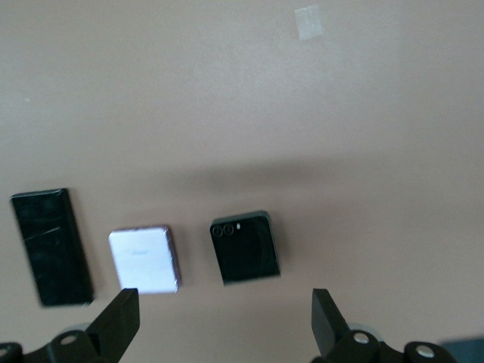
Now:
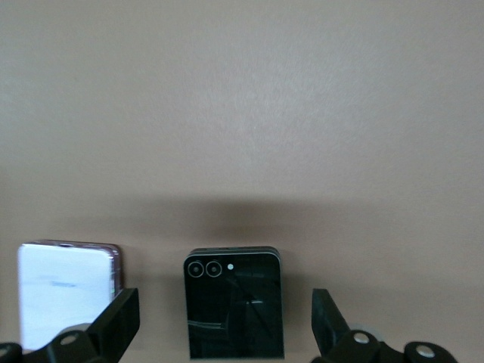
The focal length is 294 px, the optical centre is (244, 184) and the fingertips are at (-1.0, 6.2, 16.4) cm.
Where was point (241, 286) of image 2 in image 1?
[247, 237]
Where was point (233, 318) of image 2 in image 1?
[245, 257]
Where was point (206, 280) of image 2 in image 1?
[225, 237]
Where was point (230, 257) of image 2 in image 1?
[237, 221]
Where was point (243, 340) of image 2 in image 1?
[253, 269]
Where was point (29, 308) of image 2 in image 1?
[122, 269]
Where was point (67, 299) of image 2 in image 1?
[143, 261]
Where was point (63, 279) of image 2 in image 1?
[138, 250]
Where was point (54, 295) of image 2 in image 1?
[135, 260]
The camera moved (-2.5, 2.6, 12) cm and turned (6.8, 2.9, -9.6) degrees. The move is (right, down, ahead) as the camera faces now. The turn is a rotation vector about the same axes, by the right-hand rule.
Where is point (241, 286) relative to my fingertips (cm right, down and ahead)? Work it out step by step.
Same point in image 1: (247, 237)
Lens distortion: small
Without the rotation = (247, 237) rotated by (-6.8, -2.9, 9.6) degrees = (220, 272)
Parallax in x = 220 − 241 = -21 px
Pixels from centre = 220 − 244 = -24 px
Depth = (focal length × move right − pixels from centre × move ahead) / parallax = (294 × (-2.5) − (-24) × 12) / (-21) = (-735 − (-288)) / (-21) = -447 / (-21) = 21.3 cm
Right of the camera = (x − centre x) × depth / focal length = (241 − 244) × 21.3 / 294 = -0.2 cm
Down from the camera = (y − centre y) × depth / focal length = (286 − 184) × 21.3 / 294 = 7.4 cm
Offset = (right, down, depth) − fingertips = (-0.2, 7.4, 21.3) − (-1.0, 6.2, 16.4) = (0.8, 1.2, 4.9) cm
If I closed now, would that point be between the fingertips? no
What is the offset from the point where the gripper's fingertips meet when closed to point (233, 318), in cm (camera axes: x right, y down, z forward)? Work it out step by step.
Same point in image 1: (245, 257)
Lens distortion: small
Without the rotation = (245, 257) rotated by (-6.8, -2.9, 9.6) degrees = (214, 293)
Parallax in y = 293 − 318 = -25 px
Pixels from centre = 293 − 184 = 109 px
Depth = (focal length × move down − pixels from centre × move ahead) / parallax = (294 × 2.6 − 109 × 12) / (-25) = (764.4 − 1308) / (-25) = -543.6 / (-25) = 21.7 cm
Right of the camera = (x − centre x) × depth / focal length = (233 − 244) × 21.7 / 294 = -0.8 cm
Down from the camera = (y − centre y) × depth / focal length = (318 − 184) × 21.7 / 294 = 9.9 cm
Offset = (right, down, depth) − fingertips = (-0.8, 9.9, 21.7) − (-1.0, 6.2, 16.4) = (0.2, 3.7, 5.3) cm
If I closed now, would that point be between the fingertips? no
